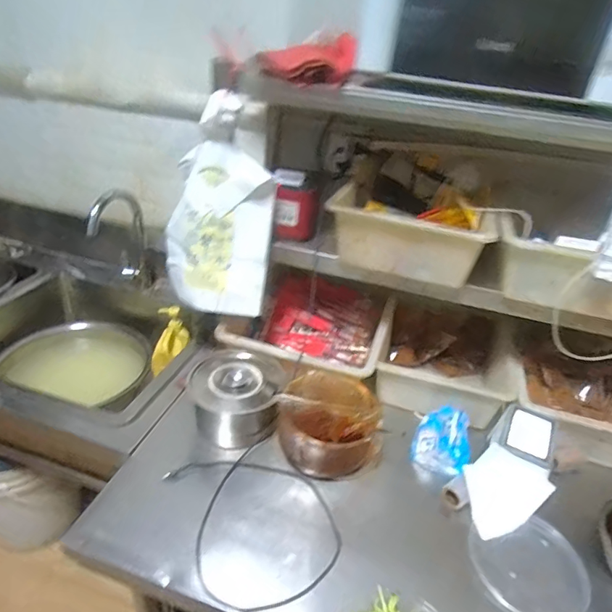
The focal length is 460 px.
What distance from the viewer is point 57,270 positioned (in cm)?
142.6

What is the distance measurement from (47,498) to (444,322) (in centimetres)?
144.8

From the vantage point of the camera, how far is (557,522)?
88.7cm

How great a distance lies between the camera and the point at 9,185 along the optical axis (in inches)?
58.03

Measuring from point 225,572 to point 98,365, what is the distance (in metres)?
0.920

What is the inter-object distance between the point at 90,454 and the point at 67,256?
77.2 cm

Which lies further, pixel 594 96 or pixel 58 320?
pixel 58 320

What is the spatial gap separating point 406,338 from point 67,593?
134.5 cm

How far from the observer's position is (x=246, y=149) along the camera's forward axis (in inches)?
43.68

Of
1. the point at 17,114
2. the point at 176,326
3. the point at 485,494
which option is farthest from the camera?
the point at 17,114

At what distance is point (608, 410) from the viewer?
0.940m

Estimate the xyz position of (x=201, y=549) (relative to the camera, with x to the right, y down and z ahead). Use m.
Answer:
(-0.152, 0.356, 0.671)

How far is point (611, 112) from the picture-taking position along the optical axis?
0.616 m

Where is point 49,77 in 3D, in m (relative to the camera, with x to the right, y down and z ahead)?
(-0.686, -0.611, 1.227)

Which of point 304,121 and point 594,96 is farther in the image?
point 304,121

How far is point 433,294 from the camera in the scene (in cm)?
84.7

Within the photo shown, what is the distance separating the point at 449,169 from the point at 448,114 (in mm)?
304

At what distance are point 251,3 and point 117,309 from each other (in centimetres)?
90.7

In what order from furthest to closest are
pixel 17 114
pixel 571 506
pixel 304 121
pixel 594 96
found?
pixel 17 114, pixel 304 121, pixel 571 506, pixel 594 96

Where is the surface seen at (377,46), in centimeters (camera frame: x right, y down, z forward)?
(10.4, -37.8, 66.7)

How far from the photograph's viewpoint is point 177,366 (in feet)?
3.350

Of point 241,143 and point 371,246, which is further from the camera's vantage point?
point 241,143

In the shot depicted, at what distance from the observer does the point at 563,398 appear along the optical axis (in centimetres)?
94.0
